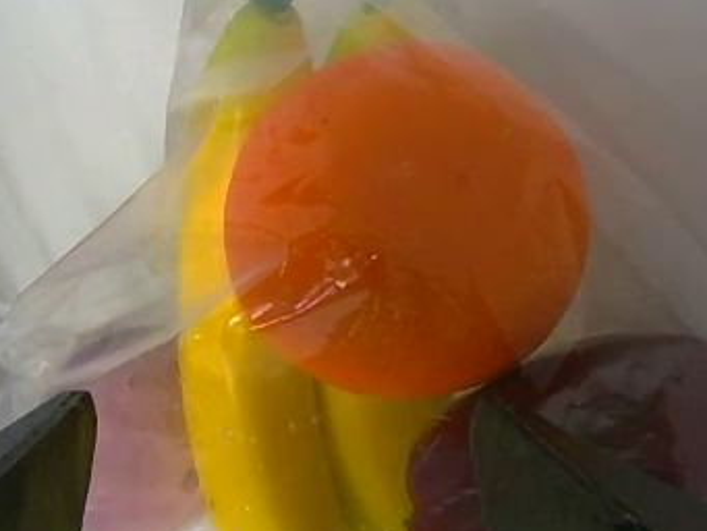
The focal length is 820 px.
Reading the picture as a north-up map, is the orange located at (409, 216) further south than the banana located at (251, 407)?
no
To push the banana toward the orange located at (409, 216), which side of the banana does my hand go on, right or left, from the camera's view?
left
Name the side of the orange located at (409, 216) where the banana isn't, right or left.
right
